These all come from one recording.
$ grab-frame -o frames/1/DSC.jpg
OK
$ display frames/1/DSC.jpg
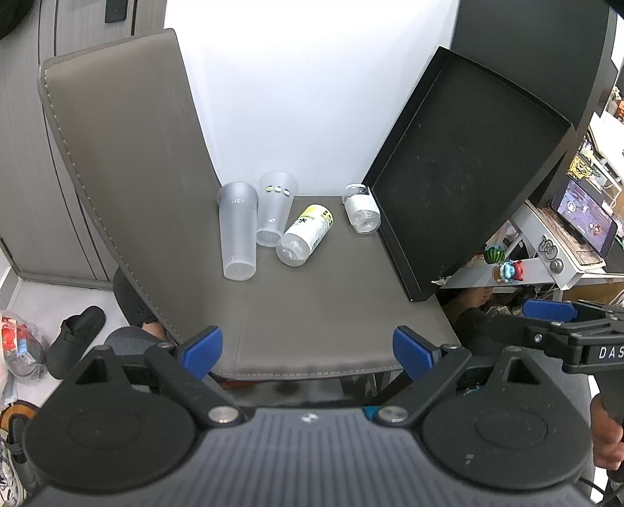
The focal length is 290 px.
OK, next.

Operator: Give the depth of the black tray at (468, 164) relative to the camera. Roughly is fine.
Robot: Estimated at 43 centimetres.
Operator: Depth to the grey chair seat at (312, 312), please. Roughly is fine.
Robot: Somewhere near 46 centimetres.
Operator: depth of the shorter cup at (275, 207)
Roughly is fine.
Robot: Maybe 55 centimetres.
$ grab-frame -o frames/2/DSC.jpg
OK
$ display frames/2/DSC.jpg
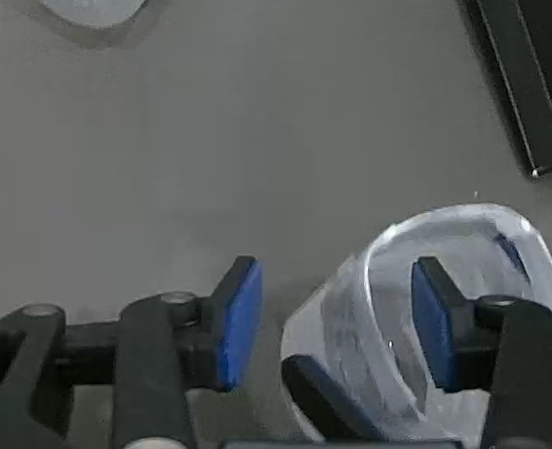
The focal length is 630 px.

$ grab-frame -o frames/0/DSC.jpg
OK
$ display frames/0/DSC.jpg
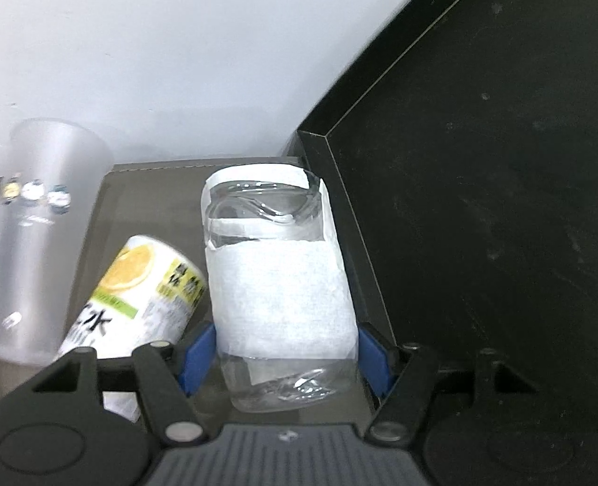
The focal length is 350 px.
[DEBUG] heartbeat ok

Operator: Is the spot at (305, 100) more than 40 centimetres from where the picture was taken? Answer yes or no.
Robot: no
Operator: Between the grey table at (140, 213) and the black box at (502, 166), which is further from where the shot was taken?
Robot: The grey table, by depth.
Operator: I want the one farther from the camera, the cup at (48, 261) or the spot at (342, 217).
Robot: The spot at (342, 217) is further.
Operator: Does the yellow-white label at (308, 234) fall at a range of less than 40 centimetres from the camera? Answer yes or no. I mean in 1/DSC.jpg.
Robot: no
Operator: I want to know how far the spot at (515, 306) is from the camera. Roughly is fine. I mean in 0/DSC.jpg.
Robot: Estimated at 19 centimetres.
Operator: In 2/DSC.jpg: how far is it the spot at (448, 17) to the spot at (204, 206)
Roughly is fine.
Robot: Looks like 18 centimetres.
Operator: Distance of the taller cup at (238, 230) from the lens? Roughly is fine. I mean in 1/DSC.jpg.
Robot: That's 49 centimetres.
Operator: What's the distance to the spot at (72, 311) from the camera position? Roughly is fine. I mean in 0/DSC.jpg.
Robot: The spot at (72, 311) sits about 20 centimetres away.
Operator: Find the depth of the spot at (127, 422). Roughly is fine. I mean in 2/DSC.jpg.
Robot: Maybe 7 centimetres.
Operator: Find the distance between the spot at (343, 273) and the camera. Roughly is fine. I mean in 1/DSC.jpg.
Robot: Roughly 54 centimetres from the viewpoint.
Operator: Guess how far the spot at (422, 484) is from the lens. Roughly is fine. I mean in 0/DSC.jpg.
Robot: That's 5 centimetres.
